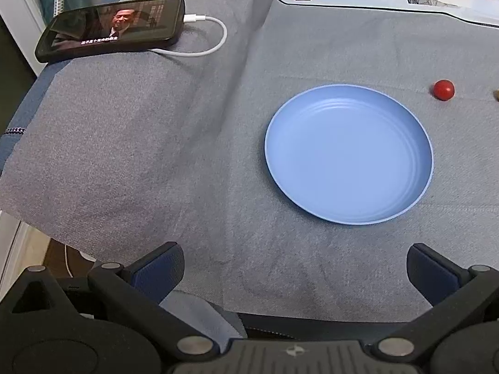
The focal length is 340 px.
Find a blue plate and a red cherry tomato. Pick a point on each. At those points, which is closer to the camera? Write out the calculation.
Blue plate: at (423, 141), depth ≈ 38.9 cm
Red cherry tomato: at (443, 89), depth ≈ 44.8 cm
Comparison: 38.9 < 44.8
Answer: blue plate
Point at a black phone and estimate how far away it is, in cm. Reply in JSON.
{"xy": [111, 28], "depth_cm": 28.1}
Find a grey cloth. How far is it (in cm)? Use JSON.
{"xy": [132, 155], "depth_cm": 24.8}
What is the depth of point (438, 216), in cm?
36.1
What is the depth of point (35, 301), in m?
0.070
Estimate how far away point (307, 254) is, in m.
0.338
